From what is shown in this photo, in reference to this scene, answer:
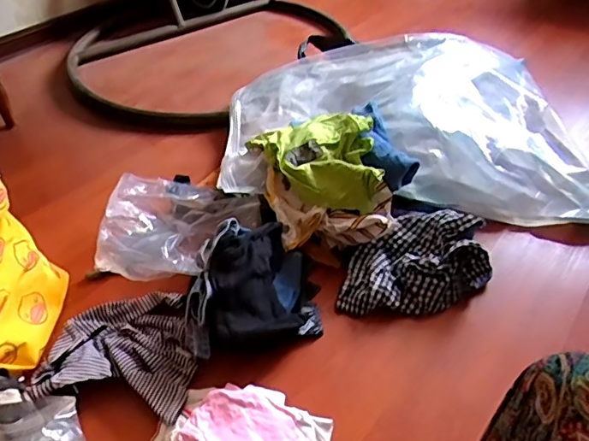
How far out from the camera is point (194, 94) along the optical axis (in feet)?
5.434

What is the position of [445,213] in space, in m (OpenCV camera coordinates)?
(0.326, -0.016, 1.088)

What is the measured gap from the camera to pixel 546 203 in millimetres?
1265

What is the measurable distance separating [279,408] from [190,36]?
1.793 m

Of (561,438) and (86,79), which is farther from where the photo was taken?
(86,79)

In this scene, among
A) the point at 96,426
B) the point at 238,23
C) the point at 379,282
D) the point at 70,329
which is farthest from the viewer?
the point at 238,23

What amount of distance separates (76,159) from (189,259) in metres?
0.699

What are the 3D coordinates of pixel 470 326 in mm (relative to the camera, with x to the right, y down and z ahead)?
(349, 212, 1001)

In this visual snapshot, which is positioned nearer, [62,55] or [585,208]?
[585,208]

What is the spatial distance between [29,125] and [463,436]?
1.474m

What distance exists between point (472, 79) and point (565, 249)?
54.7 centimetres

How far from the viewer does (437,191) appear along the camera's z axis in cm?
124.7

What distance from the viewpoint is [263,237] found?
976mm

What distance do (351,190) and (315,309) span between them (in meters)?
0.262

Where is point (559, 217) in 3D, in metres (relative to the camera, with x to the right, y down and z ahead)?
(0.640, -0.007, 1.217)

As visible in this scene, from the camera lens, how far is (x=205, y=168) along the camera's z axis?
1336 mm

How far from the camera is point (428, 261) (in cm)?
102.6

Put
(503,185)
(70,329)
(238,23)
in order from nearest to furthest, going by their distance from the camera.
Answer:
(70,329), (503,185), (238,23)

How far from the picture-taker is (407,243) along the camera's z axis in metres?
1.098

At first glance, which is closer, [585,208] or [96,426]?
[96,426]

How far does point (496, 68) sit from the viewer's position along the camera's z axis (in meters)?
1.500

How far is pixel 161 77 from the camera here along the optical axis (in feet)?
6.014

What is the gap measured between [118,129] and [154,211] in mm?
590
